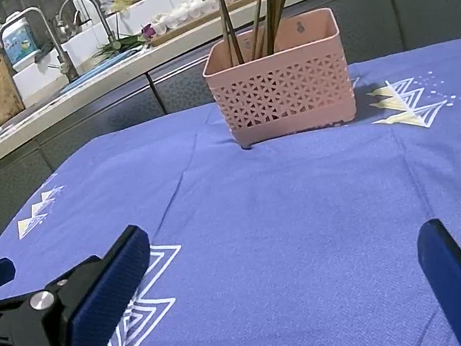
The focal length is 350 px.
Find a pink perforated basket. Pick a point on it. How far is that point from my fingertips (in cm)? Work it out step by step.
Where the fingertips would meet: pixel (284, 229), depth ~ 12.9 cm
Pink perforated basket: pixel (297, 89), depth ~ 39.6 cm
Forward = object depth - fingertip depth = 39.6 - 12.9 = 26.7 cm
Right of the fingertips ~ 1.7 cm
Down from the fingertips ~ -8.6 cm
Total distance = sqrt(forward**2 + right**2 + down**2) = sqrt(26.7**2 + 1.7**2 + (-8.6)**2) = 28.1 cm
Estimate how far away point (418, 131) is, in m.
0.339
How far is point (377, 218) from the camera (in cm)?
27.0
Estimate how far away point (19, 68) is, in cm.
112.8
